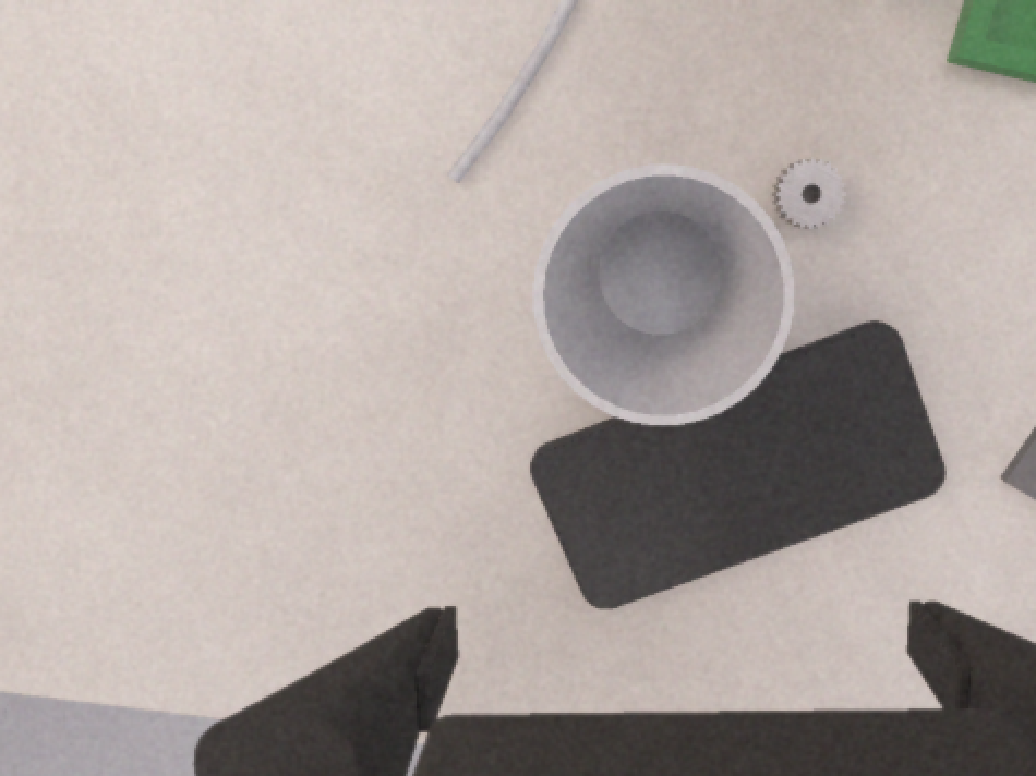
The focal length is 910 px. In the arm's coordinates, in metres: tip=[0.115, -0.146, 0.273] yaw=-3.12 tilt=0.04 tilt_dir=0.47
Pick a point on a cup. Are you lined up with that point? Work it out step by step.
Cup: pixel (664, 295)
Where the gripper would land: (664, 388)
Offset right in the picture ~ 0.000 m
Offset up in the picture ~ 0.037 m
Picture right, in the arm's axes = (cos(yaw), sin(yaw)) = (cos(-3.12), sin(-3.12)) = (-1.000, -0.022)
Picture up, in the arm's axes = (-sin(yaw), cos(yaw)) = (0.022, -1.000)
Move = offset right * picture right + offset up * picture up = 0.000 * (-1.000, -0.022) + 0.037 * (0.022, -1.000) = (0.001, -0.037) m
Target = tip + move = (0.115, -0.146) + (0.001, -0.037) = (0.116, -0.183) m
Distance to move = sqrt(0.001**2 + (-0.037)**2) = 0.037 m
Lined up (within 0.02 m)? 0.037 >= 0.02, so no
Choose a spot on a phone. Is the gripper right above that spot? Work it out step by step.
Phone: pixel (742, 469)
Where the gripper would land: (664, 388)
Offset right in the picture ~ 0.029 m
Offset up in the picture ~ -0.031 m
Picture right, in the arm's axes = (cos(yaw), sin(yaw)) = (cos(-3.12), sin(-3.12)) = (-1.000, -0.022)
Picture up, in the arm's axes = (-sin(yaw), cos(yaw)) = (0.022, -1.000)
Move = offset right * picture right + offset up * picture up = 0.029 * (-1.000, -0.022) + (-0.031) * (0.022, -1.000) = (-0.030, 0.030) m
Target = tip + move = (0.115, -0.146) + (-0.030, 0.030) = (0.085, -0.116) m
Distance to move = sqrt((-0.030)**2 + 0.030**2) = 0.042 m
Lined up (within 0.02 m)? 0.042 >= 0.02, so no
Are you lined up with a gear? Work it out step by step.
Gear: pixel (823, 192)
Where the gripper would land: (664, 388)
Offset right in the picture ~ 0.056 m
Offset up in the picture ~ 0.074 m
Picture right, in the arm's axes = (cos(yaw), sin(yaw)) = (cos(-3.12), sin(-3.12)) = (-1.000, -0.022)
Picture up, in the arm's axes = (-sin(yaw), cos(yaw)) = (0.022, -1.000)
Move = offset right * picture right + offset up * picture up = 0.056 * (-1.000, -0.022) + 0.074 * (0.022, -1.000) = (-0.054, -0.075) m
Target = tip + move = (0.115, -0.146) + (-0.054, -0.075) = (0.061, -0.221) m
Distance to move = sqrt((-0.054)**2 + (-0.075)**2) = 0.092 m
Lined up (within 0.02 m)? 0.092 >= 0.02, so no
